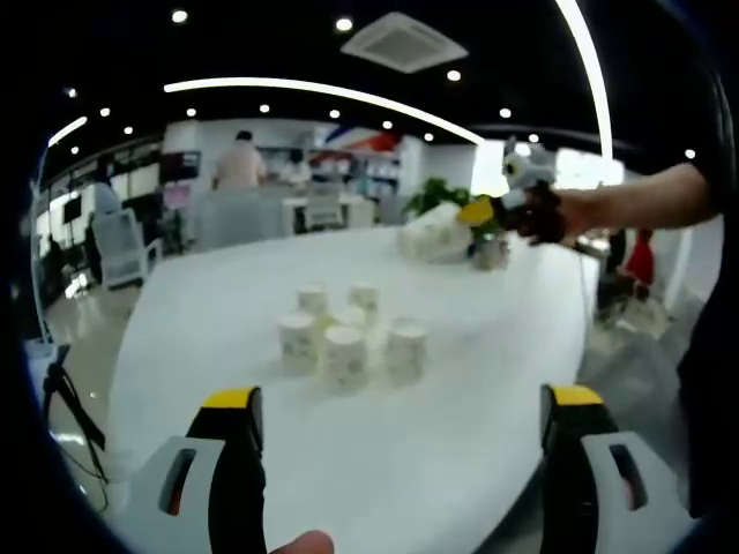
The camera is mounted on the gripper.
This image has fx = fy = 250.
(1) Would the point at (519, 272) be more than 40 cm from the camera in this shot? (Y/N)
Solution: Y.
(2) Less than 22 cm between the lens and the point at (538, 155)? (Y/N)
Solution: N.
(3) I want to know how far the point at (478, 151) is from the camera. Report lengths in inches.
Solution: 208 in.
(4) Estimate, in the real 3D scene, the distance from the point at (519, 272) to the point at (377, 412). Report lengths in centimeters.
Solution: 80 cm.
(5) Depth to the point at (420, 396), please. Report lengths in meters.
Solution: 0.32 m.
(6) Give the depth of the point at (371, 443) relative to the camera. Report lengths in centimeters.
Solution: 24 cm.
